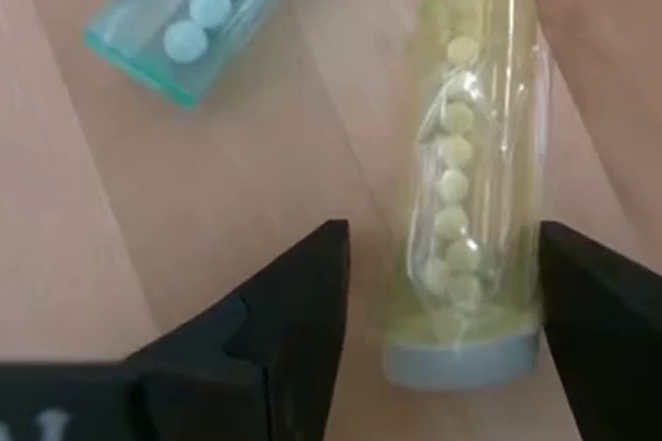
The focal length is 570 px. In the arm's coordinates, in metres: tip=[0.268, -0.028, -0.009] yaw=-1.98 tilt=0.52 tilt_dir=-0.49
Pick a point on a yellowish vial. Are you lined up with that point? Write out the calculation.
Yellowish vial: at (459, 179)
Going straight down, the gripper lands at: (449, 255)
Offset right in the image ~ 0.002 m
Offset up in the image ~ 0.014 m
Image right, in the arm's axes = (cos(yaw), sin(yaw)) = (cos(-1.98), sin(-1.98)) = (-0.398, -0.917)
Image up, in the arm's axes = (-sin(yaw), cos(yaw)) = (0.917, -0.398)
Move = offset right * image right + offset up * image up = 0.002 * (-0.398, -0.917) + 0.014 * (0.917, -0.398) = (0.012, -0.007) m
Target = tip + move = (0.268, -0.028) + (0.012, -0.007) = (0.280, -0.035) m
Length of the move = sqrt(0.012**2 + (-0.007)**2) = 0.014 m
Lined up (within 0.02 m)? 0.014 < 0.02, so yes
